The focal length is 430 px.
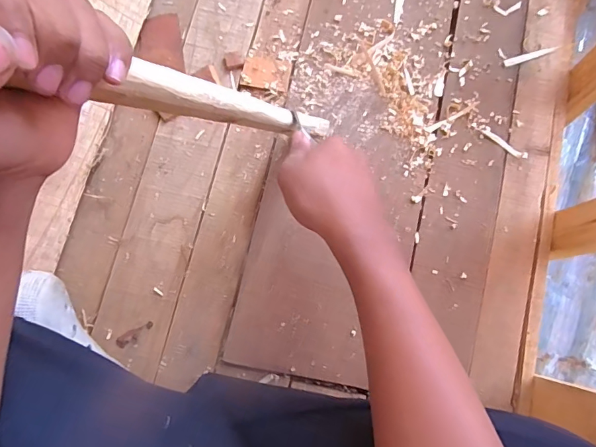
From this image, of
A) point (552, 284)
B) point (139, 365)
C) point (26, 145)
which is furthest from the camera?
point (552, 284)

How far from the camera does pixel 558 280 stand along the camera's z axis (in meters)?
0.991

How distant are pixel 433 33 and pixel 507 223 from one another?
0.902 feet

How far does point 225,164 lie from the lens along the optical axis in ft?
1.784

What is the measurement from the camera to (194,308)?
51.2 cm

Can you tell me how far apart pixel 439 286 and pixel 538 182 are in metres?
0.189

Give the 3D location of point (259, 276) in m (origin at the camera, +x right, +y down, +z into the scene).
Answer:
(-0.046, 0.064, 0.511)

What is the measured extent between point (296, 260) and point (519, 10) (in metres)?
0.463

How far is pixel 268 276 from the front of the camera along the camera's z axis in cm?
51.2

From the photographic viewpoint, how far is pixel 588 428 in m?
0.407

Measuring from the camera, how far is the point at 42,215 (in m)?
0.487

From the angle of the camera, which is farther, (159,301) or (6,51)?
(159,301)

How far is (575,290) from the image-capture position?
989 millimetres

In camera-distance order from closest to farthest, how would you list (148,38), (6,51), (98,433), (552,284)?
(6,51) < (98,433) < (148,38) < (552,284)

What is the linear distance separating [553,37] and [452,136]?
0.689ft

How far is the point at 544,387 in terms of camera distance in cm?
48.4

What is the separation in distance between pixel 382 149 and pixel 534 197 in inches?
7.96

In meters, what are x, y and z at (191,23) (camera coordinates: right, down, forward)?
(-0.145, -0.272, 0.583)

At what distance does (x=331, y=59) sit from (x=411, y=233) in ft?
0.832

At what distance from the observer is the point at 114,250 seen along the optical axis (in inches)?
20.46

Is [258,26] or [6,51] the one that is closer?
[6,51]

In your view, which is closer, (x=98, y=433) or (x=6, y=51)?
(x=6, y=51)

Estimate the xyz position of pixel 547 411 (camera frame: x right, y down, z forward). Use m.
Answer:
(0.275, 0.208, 0.469)
